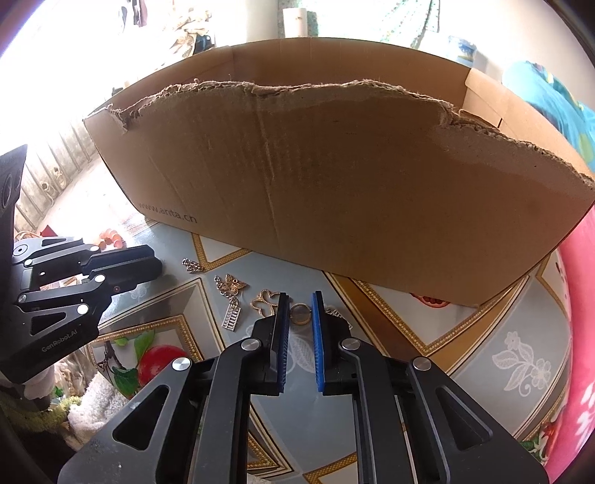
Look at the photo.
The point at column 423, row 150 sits 60 mm from the camera.
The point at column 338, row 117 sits 62 mm from the camera.
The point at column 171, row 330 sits 120 mm from the camera.
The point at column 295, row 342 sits 118 mm from the camera.
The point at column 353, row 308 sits 130 mm from the camera.
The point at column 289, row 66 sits 216 mm from the camera.
